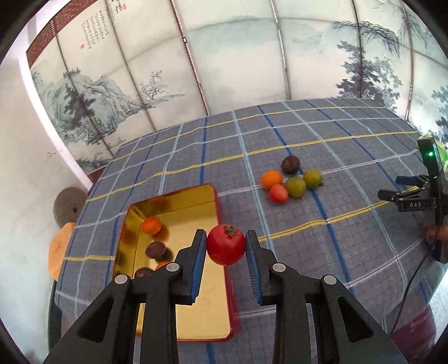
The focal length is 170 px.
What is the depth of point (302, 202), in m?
0.274
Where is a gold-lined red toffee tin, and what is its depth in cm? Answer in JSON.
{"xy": [196, 202], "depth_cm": 31.7}
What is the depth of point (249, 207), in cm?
29.6
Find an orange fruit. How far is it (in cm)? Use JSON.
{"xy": [271, 179], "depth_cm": 29.3}
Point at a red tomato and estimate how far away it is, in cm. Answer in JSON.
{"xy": [225, 245], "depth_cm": 10.4}
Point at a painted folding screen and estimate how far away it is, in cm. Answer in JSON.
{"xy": [224, 56], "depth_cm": 70.0}
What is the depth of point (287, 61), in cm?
70.9
